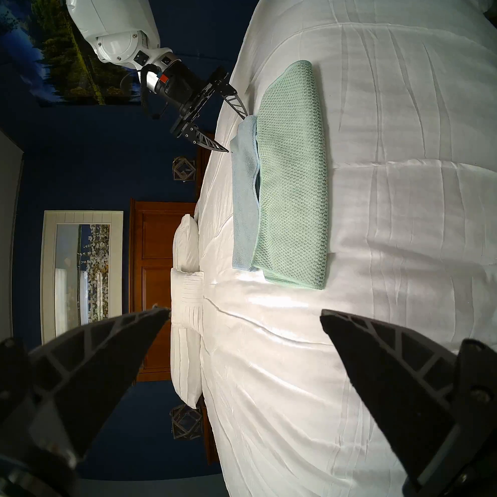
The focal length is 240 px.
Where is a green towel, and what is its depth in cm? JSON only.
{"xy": [290, 252], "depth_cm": 30.7}
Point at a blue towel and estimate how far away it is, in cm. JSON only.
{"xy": [245, 161], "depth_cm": 45.4}
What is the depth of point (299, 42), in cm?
30.7
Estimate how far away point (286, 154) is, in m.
0.314
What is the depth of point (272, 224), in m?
0.346
